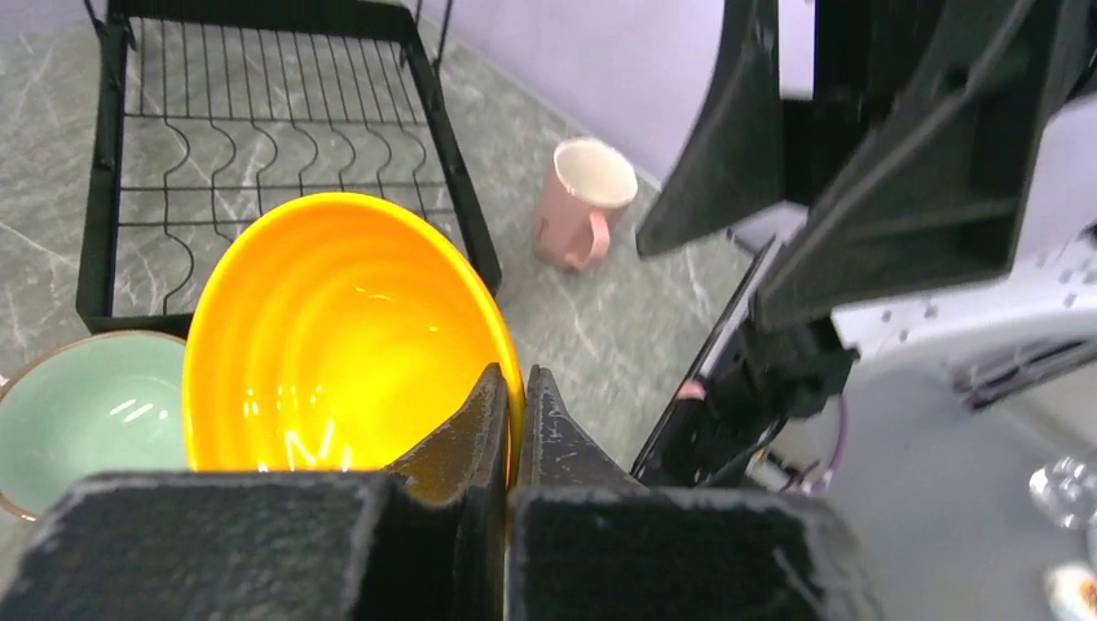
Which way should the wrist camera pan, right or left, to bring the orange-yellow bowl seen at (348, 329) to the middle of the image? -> left
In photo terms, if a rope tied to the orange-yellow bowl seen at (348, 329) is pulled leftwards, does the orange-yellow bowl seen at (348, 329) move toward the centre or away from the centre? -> away from the centre
